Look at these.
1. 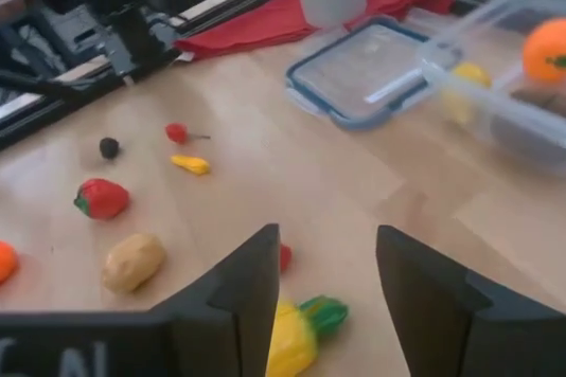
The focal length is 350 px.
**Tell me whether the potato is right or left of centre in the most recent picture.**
Left.

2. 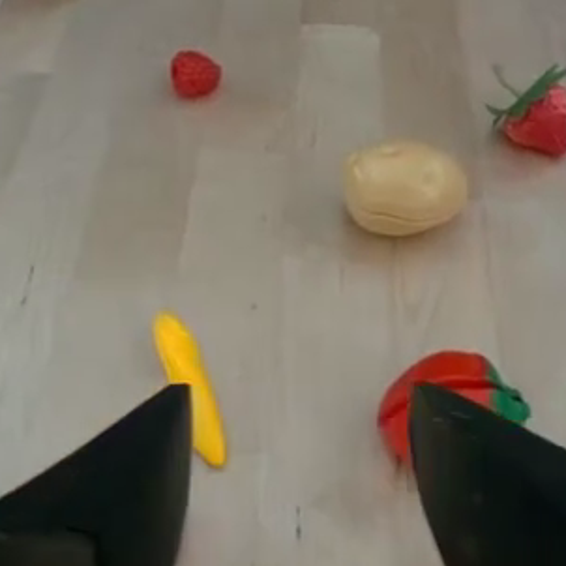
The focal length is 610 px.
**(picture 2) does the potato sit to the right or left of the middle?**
Right.

